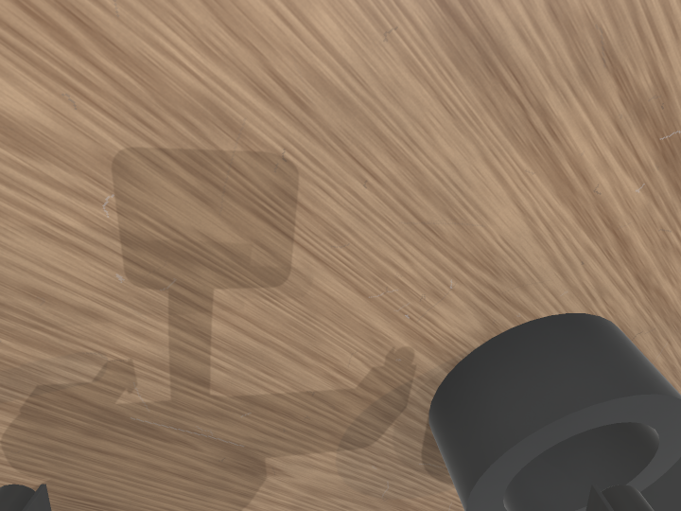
real distance the spot at x=614, y=164 to the spot at x=13, y=16	20 centimetres
measured distance the spot at x=9, y=147 to the spot at x=567, y=400	21 centimetres
straight-line distance the spot at x=582, y=265 to the spot at x=282, y=505	20 centimetres
farther one between the spot at x=9, y=147 and the spot at x=590, y=388	the spot at x=590, y=388
the spot at x=582, y=265 camera range	22 centimetres
range to the spot at x=614, y=164	19 centimetres
depth of the spot at x=567, y=400	20 centimetres
the spot at x=282, y=505 vs the spot at x=13, y=16 farther	the spot at x=282, y=505
